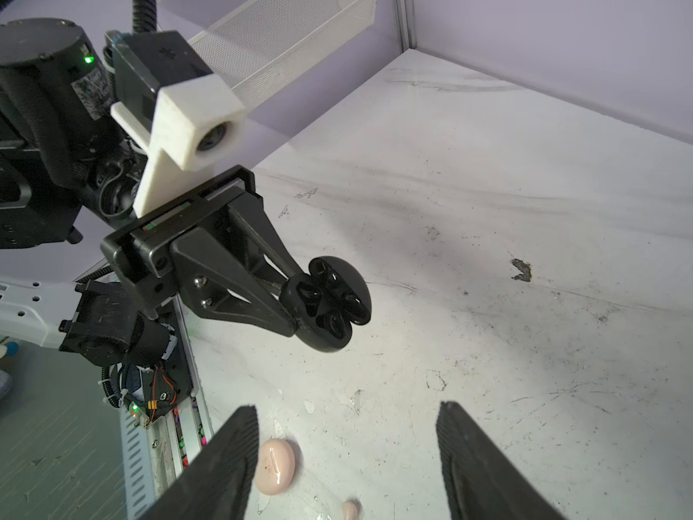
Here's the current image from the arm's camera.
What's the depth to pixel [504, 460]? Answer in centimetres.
7.0 cm.
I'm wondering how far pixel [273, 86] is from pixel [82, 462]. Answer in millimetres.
Just about 607 mm.
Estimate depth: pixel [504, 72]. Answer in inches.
22.1 in from the camera.
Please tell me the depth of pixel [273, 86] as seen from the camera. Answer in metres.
Depth: 0.485 m.
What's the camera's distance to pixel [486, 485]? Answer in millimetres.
Roughly 65 mm from the viewpoint.
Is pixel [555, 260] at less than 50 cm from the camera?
Yes.
